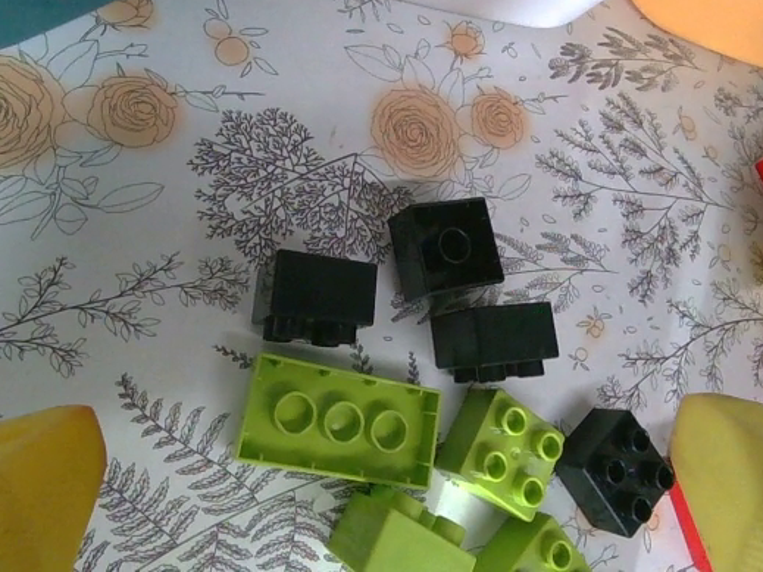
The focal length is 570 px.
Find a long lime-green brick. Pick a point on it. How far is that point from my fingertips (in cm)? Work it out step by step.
Where the fingertips would meet: pixel (386, 429), depth: about 9.4 cm
Long lime-green brick: pixel (338, 419), depth: about 18.4 cm
Ahead = object depth - fingertip depth = 18.4 - 9.4 = 9.0 cm
Right of the fingertips: about -1.4 cm
Down from the fingertips: about 3.0 cm
Total distance = sqrt(ahead^2 + right^2 + down^2) = sqrt(9.0^2 + (-1.4)^2 + 3.0^2) = 9.6 cm
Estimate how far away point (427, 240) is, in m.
0.20
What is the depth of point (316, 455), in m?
0.18
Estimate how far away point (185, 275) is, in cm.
18.5
